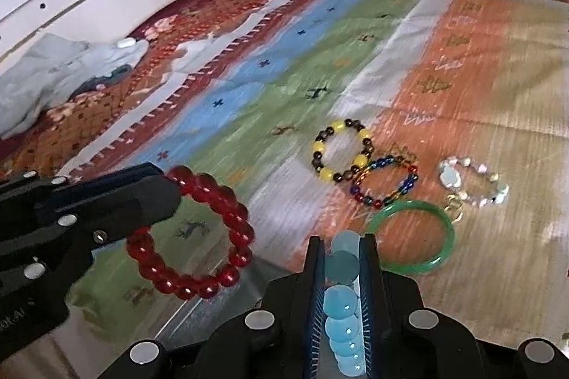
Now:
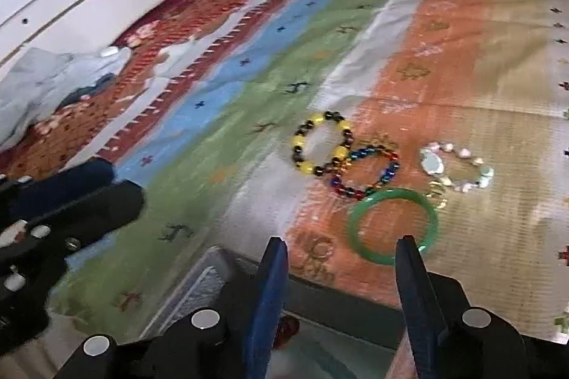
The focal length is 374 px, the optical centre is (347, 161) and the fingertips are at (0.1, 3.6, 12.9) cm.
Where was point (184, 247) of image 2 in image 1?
[200, 244]
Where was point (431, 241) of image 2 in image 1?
[447, 253]
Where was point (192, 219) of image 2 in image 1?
[209, 217]
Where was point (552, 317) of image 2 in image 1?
[561, 331]
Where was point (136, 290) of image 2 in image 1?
[148, 286]
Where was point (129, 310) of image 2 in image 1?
[141, 304]
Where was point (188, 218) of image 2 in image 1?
[204, 216]
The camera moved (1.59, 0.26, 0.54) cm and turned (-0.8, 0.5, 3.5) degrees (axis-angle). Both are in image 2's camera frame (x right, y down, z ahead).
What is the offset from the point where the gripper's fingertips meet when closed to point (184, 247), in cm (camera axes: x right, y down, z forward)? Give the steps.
Match in image 1: (200, 244)
Lens distortion: too large to triangulate
Estimated depth ≈ 30.9 cm
Right of the camera ≈ -14.7 cm
Down from the camera ≈ 7.8 cm
From the fingertips = (right, down, depth) - fingertips = (-14.7, 7.8, 30.9) - (0.1, 3.6, 12.9) = (-14.8, 4.2, 18.0) cm
Between the fingers? no
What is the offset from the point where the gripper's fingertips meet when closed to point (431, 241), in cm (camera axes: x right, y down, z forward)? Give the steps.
Match in image 1: (447, 253)
Lens distortion: too large to triangulate
Estimated depth ≈ 28.0 cm
Right of the camera ≈ 6.5 cm
Down from the camera ≈ 6.2 cm
From the fingertips = (right, down, depth) - fingertips = (6.5, 6.2, 28.0) - (0.1, 3.6, 12.9) = (6.4, 2.6, 15.1) cm
Between the fingers? no
